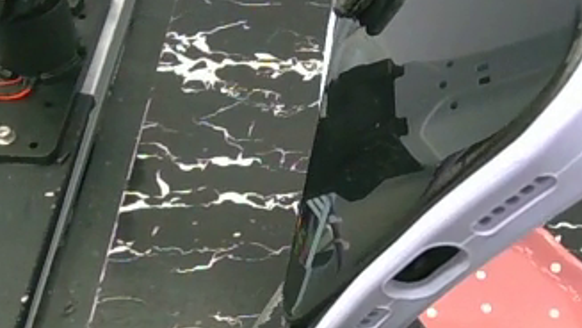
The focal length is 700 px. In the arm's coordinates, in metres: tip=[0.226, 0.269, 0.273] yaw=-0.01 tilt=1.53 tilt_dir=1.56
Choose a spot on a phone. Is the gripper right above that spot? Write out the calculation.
Phone: at (522, 73)
Where the gripper would land: (340, 298)
Error right in the image ~ 0.012 m
Error up in the image ~ -0.015 m (measured parallel to the ground, though from here the point appears above the landing spot)
Image right, in the arm's axes = (cos(yaw), sin(yaw)) = (cos(-0.01), sin(-0.01)) = (1.000, -0.010)
Image up, in the arm's axes = (-sin(yaw), cos(yaw)) = (0.010, 1.000)
Move = error right * image right + error up * image up = 0.012 * (1.000, -0.010) + (-0.015) * (0.010, 1.000) = (0.012, -0.015) m
Goal = tip + move = (0.226, 0.269) + (0.012, -0.015) = (0.238, 0.254) m
Length of the move = sqrt(0.012**2 + (-0.015)**2) = 0.019 m
Lined up (within 0.02 m)? 0.019 < 0.02, so yes
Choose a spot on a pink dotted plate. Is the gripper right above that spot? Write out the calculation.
Pink dotted plate: at (529, 323)
Where the gripper would land: (340, 298)
Error right in the image ~ 0.147 m
Error up in the image ~ 0.135 m (measured parallel to the ground, though from here the point appears below the landing spot)
Image right, in the arm's axes = (cos(yaw), sin(yaw)) = (cos(-0.01), sin(-0.01)) = (1.000, -0.010)
Image up, in the arm's axes = (-sin(yaw), cos(yaw)) = (0.010, 1.000)
Move = error right * image right + error up * image up = 0.147 * (1.000, -0.010) + 0.135 * (0.010, 1.000) = (0.148, 0.134) m
Goal = tip + move = (0.226, 0.269) + (0.148, 0.134) = (0.374, 0.403) m
Length of the move = sqrt(0.148**2 + 0.134**2) = 0.200 m
Lined up (within 0.02 m)? 0.200 >= 0.02, so no
